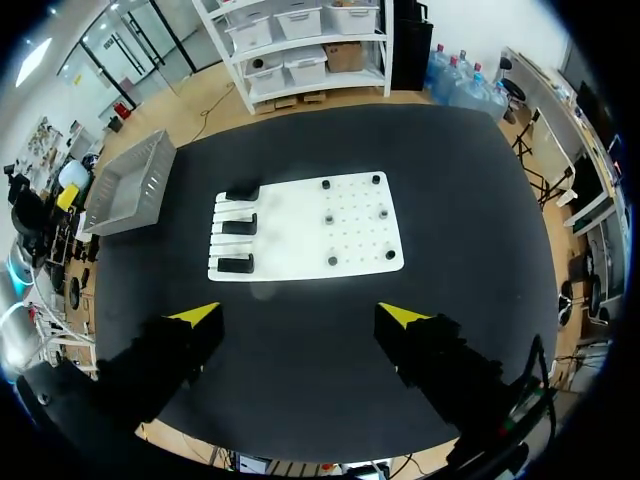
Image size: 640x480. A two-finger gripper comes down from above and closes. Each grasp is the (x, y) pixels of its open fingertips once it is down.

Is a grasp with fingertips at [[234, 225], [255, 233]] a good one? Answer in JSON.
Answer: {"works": false, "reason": "too_narrow"}

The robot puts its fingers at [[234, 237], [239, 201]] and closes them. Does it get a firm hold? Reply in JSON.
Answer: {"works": false, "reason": "blocked"}

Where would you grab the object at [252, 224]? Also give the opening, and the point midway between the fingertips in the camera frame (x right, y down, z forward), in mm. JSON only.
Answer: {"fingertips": [[244, 217], [244, 242]], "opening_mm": 41, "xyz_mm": [-97, -6, 317]}

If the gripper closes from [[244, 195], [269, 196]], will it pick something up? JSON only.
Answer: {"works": false, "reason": "finger_hits_object"}

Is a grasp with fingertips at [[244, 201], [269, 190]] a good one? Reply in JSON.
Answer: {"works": false, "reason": "finger_hits_object"}

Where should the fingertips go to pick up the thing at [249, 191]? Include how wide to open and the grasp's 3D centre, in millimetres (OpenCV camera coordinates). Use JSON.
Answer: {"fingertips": [[247, 214], [248, 181]], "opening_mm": 62, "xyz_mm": [-99, -60, 337]}

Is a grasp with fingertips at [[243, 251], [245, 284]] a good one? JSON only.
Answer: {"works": true}

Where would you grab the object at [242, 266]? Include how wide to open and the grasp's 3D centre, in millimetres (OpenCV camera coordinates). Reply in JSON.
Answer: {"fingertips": [[240, 254], [241, 281]], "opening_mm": 42, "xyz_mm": [-100, 52, 304]}

